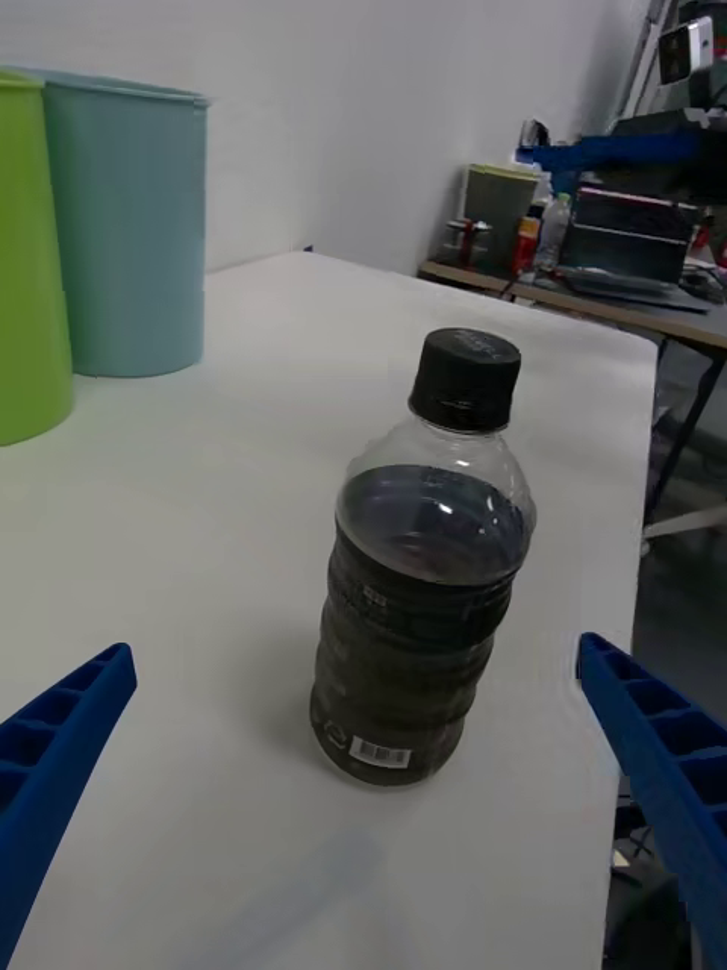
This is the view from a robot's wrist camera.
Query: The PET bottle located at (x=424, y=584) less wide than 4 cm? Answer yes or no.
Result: No.
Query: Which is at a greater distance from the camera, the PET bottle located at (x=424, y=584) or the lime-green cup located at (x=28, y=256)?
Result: It would be the lime-green cup.
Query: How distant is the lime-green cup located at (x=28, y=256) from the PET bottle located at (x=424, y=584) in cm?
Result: roughly 35.8 cm
